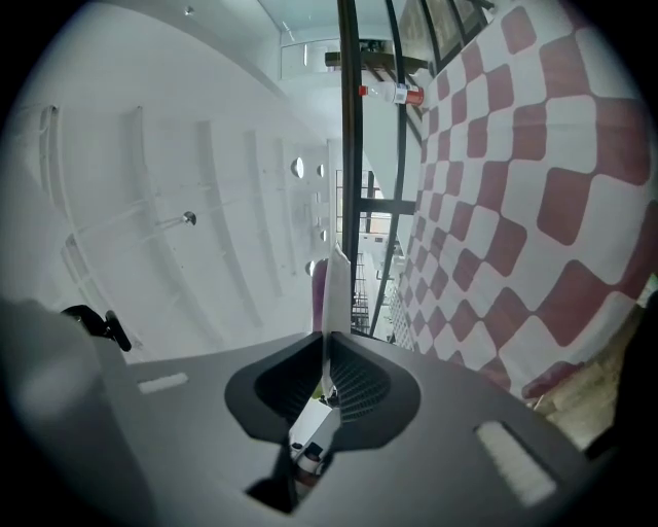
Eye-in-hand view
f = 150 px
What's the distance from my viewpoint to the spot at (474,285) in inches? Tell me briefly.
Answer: 10 inches, roughly.
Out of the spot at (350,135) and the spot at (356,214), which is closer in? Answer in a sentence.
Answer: The spot at (350,135) is closest.
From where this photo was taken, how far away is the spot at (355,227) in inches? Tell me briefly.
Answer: Looks like 29 inches.
